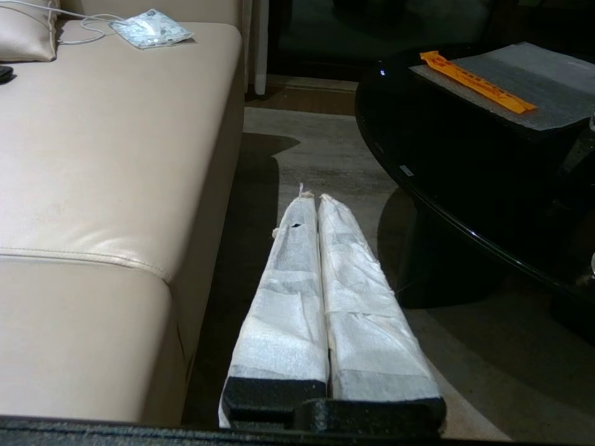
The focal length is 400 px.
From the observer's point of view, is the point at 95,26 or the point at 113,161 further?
the point at 95,26

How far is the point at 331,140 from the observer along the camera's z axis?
1486 mm

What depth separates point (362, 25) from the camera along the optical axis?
175.2cm

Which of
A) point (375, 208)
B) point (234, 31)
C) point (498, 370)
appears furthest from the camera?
point (375, 208)

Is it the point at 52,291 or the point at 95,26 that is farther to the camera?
the point at 95,26

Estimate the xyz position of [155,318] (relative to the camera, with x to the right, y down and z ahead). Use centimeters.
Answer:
(-13.9, 9.3, 38.2)

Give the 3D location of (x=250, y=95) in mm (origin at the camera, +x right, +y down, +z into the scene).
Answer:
(-205, -546, 1710)

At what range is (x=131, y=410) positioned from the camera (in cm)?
31.2

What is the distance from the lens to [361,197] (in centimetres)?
125.0

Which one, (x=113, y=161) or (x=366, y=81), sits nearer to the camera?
(x=113, y=161)

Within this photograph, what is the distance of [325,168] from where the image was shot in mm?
1354

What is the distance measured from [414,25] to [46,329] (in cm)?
184.5

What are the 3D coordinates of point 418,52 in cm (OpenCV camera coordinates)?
(27.0, -38.4, 91.8)

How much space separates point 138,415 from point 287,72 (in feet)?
5.920

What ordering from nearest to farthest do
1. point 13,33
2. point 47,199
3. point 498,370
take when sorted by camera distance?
point 47,199
point 13,33
point 498,370

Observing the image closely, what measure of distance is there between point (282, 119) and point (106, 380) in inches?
54.04

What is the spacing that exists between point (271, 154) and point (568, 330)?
0.970 meters

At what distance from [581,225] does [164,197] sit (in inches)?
21.18

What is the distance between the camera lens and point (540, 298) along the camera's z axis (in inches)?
39.73

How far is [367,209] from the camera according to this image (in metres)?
1.212

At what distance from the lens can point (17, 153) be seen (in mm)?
526

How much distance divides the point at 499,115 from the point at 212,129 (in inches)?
20.51

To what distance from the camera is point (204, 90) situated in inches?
28.19
